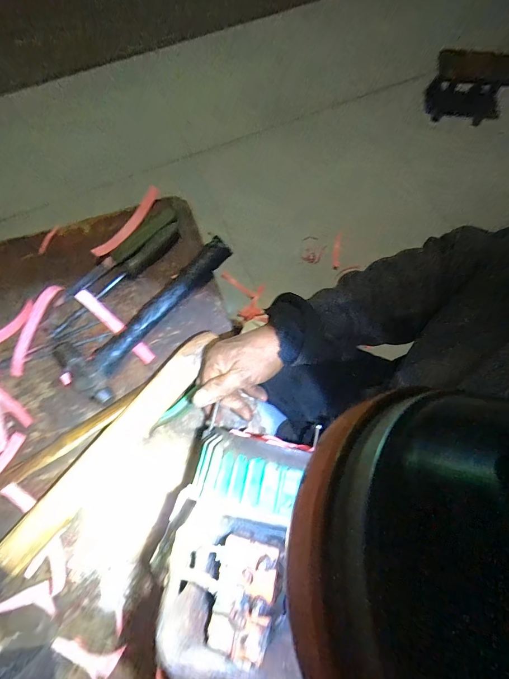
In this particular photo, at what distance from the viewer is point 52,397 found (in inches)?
17.72

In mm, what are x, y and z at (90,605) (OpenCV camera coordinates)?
(-200, 324, 388)

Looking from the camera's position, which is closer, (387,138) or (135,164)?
(387,138)

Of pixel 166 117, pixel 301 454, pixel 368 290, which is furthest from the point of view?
pixel 166 117

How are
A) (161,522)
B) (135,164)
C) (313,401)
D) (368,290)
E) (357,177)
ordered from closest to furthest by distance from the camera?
(368,290)
(161,522)
(313,401)
(357,177)
(135,164)

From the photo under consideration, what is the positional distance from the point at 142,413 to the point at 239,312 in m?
0.696

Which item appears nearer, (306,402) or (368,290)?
(368,290)

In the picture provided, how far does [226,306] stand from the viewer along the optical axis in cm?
112.9

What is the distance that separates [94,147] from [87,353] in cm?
113.5

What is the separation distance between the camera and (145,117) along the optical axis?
3.592ft

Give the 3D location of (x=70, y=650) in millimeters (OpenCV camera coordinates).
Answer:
(-217, 367, 376)

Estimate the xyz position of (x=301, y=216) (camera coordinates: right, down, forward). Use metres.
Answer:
(0.165, -0.433, 1.124)

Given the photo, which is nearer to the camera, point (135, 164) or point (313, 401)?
point (313, 401)

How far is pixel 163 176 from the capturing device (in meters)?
1.303

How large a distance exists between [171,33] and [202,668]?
1222 mm

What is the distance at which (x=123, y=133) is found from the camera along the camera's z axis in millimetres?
1167

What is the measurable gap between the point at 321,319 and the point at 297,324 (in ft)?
0.098

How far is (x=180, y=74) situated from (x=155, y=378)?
38.01 inches

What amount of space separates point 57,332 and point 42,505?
0.761 feet

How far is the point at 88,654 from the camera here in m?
0.378

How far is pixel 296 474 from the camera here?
270 millimetres

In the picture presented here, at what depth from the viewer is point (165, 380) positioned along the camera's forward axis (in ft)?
1.443

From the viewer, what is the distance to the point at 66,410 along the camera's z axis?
1.459 ft
